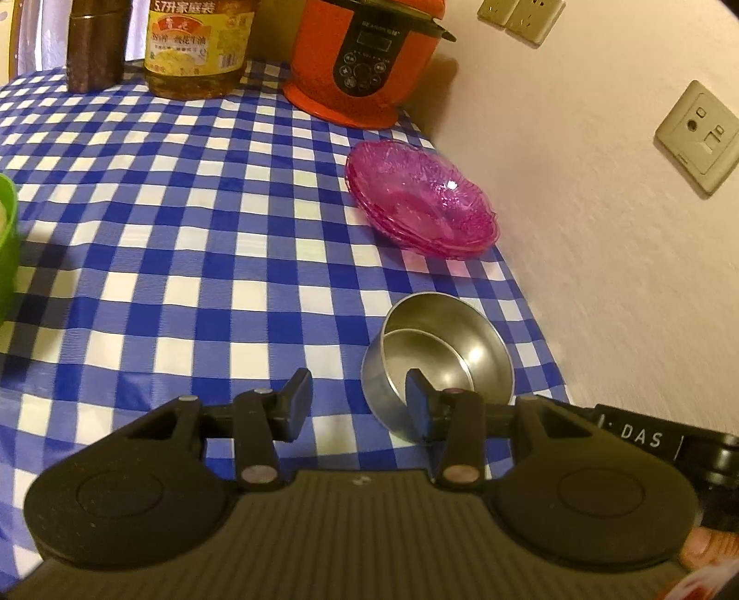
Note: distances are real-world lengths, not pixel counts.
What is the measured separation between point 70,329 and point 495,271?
0.435m

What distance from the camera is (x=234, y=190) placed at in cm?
32.9

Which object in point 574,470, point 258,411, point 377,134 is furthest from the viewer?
point 377,134

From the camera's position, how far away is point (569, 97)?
307mm

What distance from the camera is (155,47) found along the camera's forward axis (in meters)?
0.324

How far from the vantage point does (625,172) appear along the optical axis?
0.259 metres

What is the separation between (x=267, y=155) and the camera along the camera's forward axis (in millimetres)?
381

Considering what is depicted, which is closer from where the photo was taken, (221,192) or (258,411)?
(258,411)

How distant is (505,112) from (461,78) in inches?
5.25

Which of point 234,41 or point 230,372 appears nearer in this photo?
point 230,372

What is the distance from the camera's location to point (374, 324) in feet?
0.949

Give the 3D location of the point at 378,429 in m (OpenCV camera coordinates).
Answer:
(0.013, 0.099, 0.234)

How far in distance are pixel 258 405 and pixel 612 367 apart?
1.137 ft

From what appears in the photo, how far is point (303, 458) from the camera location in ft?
0.670

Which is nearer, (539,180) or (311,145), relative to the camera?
(539,180)

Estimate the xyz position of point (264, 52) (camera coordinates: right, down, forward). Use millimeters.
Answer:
(-184, -463, 528)

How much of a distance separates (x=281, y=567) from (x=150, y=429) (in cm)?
5.6

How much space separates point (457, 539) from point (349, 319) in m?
0.242

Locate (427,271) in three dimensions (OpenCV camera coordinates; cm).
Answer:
(7.0, -2.2, 35.2)

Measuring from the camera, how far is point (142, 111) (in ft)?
1.184

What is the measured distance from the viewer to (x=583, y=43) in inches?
10.47

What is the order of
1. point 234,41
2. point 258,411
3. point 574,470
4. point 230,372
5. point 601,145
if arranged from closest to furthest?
point 574,470 < point 258,411 < point 230,372 < point 601,145 < point 234,41

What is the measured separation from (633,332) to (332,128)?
47.0 cm
